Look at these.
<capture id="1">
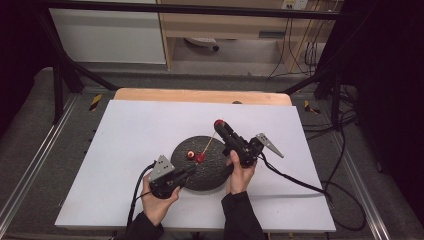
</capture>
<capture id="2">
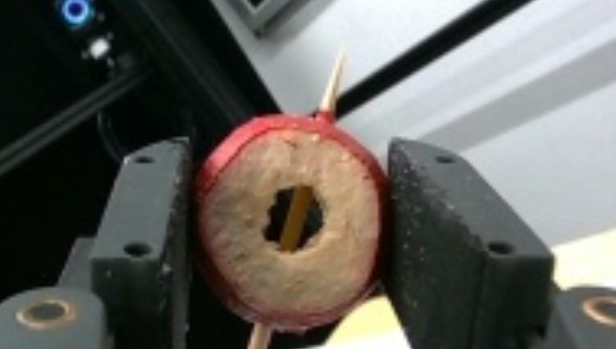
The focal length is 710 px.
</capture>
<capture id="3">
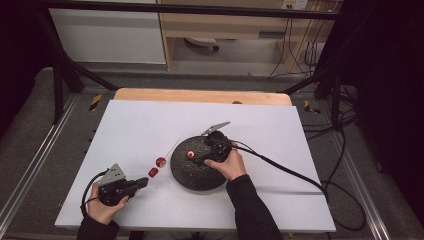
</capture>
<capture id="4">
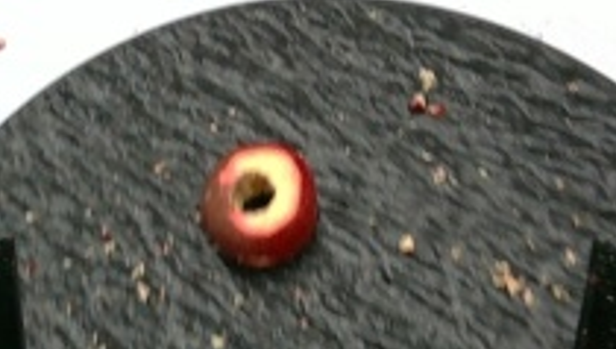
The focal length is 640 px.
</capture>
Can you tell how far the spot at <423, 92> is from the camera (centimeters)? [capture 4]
17cm
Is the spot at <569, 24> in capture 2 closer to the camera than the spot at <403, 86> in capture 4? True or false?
false
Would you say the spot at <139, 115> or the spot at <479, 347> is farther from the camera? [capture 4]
the spot at <139, 115>
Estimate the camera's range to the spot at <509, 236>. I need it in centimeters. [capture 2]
8cm
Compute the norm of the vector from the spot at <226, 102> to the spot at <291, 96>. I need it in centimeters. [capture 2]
30cm
